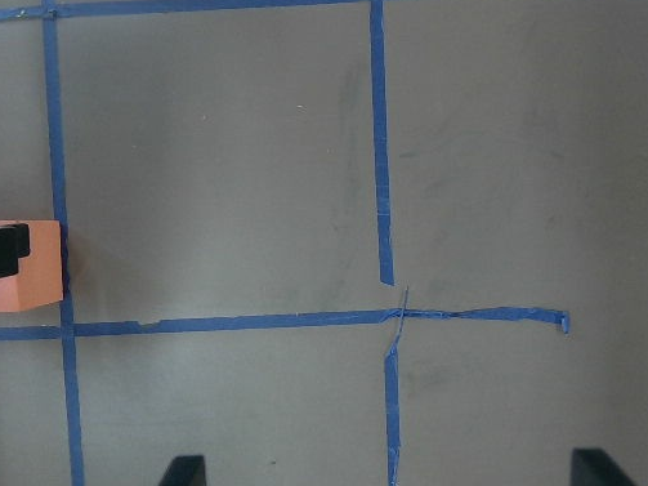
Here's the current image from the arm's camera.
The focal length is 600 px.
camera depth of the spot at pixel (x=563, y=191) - 44.0 cm.
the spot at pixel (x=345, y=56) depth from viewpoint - 44.2 cm.
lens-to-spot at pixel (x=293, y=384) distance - 45.3 cm.
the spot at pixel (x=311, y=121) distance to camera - 44.5 cm.
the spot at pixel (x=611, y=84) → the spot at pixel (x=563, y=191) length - 8.5 cm.
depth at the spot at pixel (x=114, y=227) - 45.3 cm.
